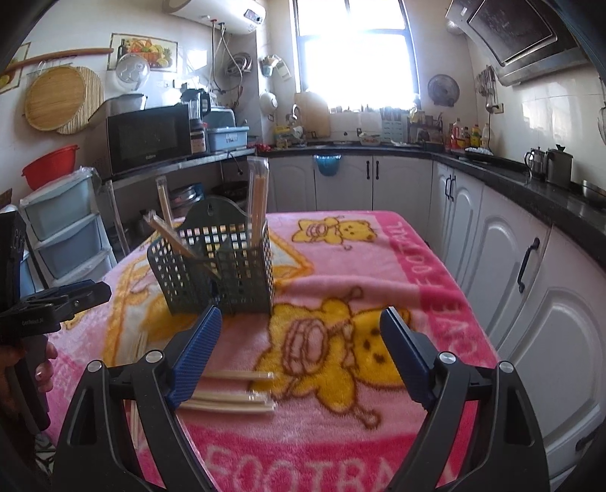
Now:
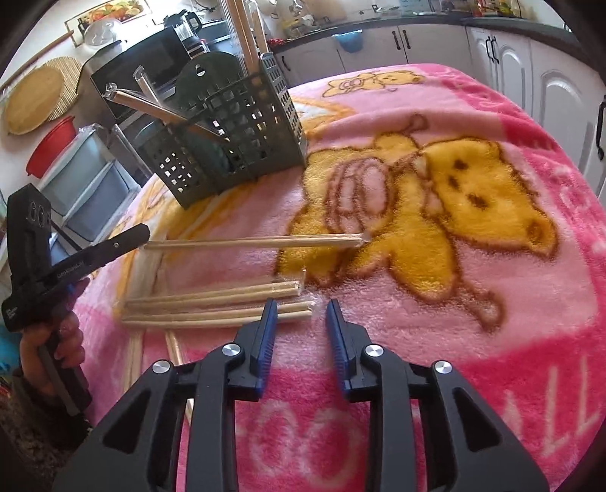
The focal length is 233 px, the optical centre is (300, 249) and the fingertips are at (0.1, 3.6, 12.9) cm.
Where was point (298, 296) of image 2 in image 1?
[264, 403]
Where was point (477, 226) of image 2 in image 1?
[373, 375]
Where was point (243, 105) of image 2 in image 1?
[240, 264]
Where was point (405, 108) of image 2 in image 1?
[350, 278]
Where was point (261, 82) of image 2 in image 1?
[257, 254]
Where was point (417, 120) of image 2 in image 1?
[356, 291]
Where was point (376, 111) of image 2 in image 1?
[329, 275]
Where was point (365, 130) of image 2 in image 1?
[318, 293]
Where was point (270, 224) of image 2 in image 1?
[245, 354]
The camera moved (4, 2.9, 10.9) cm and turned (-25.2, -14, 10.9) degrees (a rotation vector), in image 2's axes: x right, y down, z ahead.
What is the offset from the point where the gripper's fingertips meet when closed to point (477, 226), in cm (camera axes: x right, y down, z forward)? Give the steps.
Match in image 1: (373, 375)
Lens distortion: too large to triangulate
Depth: about 11.4 cm
Right of the camera: about 11.0 cm
Down from the camera: about -1.4 cm
From the fingertips = (right, down, depth) - fingertips = (11.0, -1.4, 11.4) - (0.1, 3.6, 12.9) = (10.9, -5.0, -1.5) cm
Between the fingers? no
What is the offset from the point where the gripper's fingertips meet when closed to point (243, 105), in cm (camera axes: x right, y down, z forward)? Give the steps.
Match in image 1: (240, 264)
Lens distortion: too large to triangulate
Depth: about 17.4 cm
Right of the camera: about -5.1 cm
Down from the camera: about -12.8 cm
From the fingertips = (right, down, depth) - fingertips = (-5.1, -12.8, 17.4) - (0.1, 3.6, 12.9) = (-5.2, -16.4, 4.5) cm
Between the fingers? no
